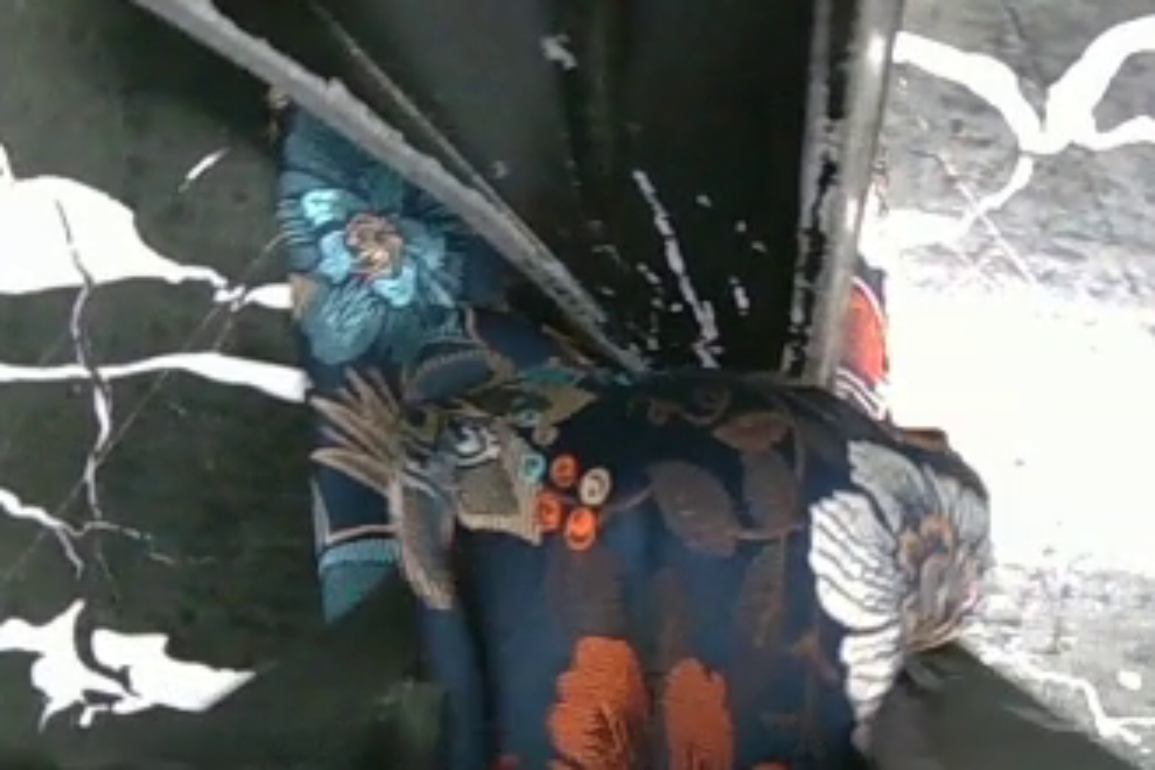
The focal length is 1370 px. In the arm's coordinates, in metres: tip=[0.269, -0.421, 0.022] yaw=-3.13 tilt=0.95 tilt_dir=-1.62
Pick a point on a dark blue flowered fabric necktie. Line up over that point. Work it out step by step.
Dark blue flowered fabric necktie: at (677, 575)
Where the gripper would land: (670, 546)
Error right in the picture ≈ -0.004 m
Error up in the picture ≈ 0.000 m
Picture right, in the arm's axes = (cos(yaw), sin(yaw)) = (cos(-3.13), sin(-3.13)) = (-1.000, -0.012)
Picture up, in the arm's axes = (-sin(yaw), cos(yaw)) = (0.012, -1.000)
Move = error right * picture right + error up * picture up = -0.004 * (-1.000, -0.012) + 0.000 * (0.012, -1.000) = (0.004, 0.000) m
New position = tip + move = (0.269, -0.421) + (0.004, 0.000) = (0.273, -0.421) m
Distance to move = sqrt(0.004^2 + 0.000^2) = 0.004 m
Lined up before moving (within 0.02 m)? 0.004 < 0.02, so yes
